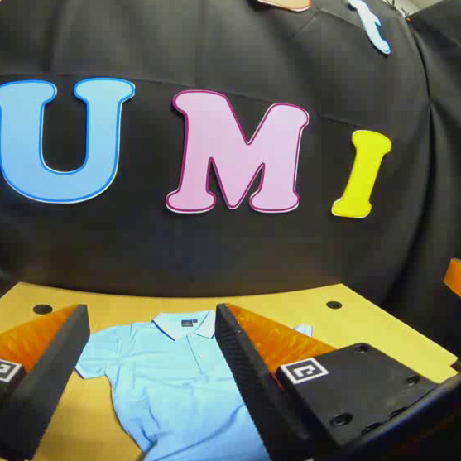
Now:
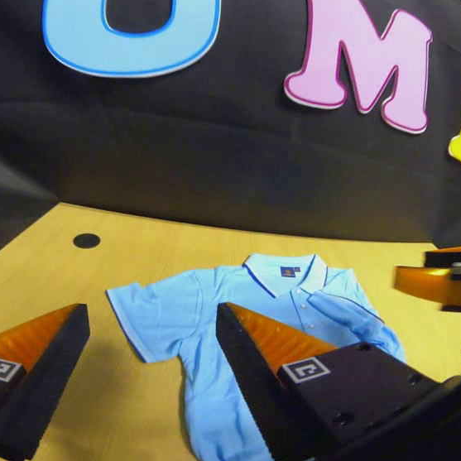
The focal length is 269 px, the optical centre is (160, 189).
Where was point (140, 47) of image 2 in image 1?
[67, 182]
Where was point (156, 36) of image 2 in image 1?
[76, 174]
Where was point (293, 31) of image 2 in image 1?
[173, 156]
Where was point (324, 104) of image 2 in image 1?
[197, 210]
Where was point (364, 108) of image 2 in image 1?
[232, 205]
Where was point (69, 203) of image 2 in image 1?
[26, 282]
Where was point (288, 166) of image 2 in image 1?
[178, 252]
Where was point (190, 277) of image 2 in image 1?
[113, 330]
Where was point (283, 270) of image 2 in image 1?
[183, 322]
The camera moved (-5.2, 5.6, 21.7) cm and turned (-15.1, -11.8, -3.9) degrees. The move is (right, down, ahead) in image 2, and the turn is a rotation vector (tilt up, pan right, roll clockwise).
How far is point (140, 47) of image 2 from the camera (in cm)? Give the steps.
Same point in image 1: (67, 182)
Lens distortion: too large to triangulate
Estimated depth ≈ 34.4 cm
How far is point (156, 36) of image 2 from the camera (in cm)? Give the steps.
Same point in image 1: (76, 174)
Lens distortion: too large to triangulate
Estimated depth ≈ 33.4 cm
